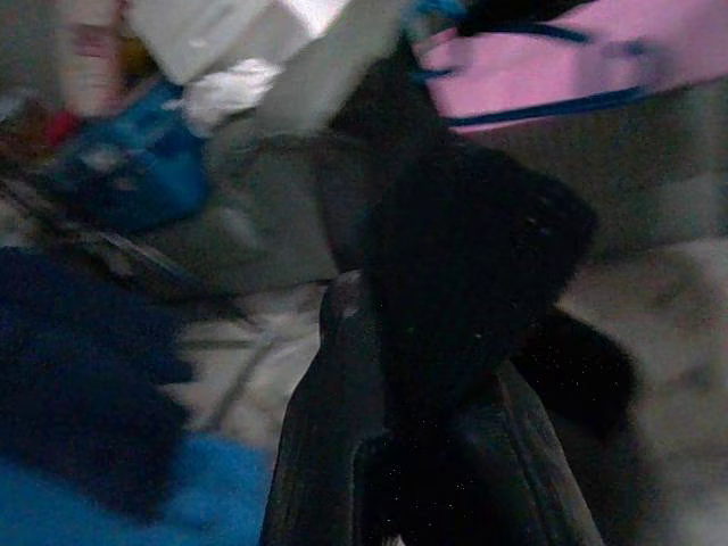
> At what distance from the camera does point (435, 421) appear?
about 0.060 meters
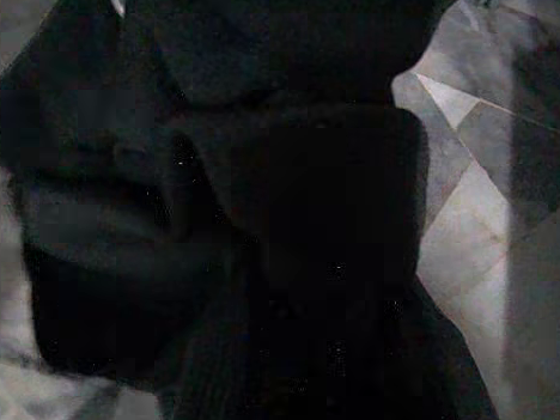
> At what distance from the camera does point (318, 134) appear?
about 0.062 meters
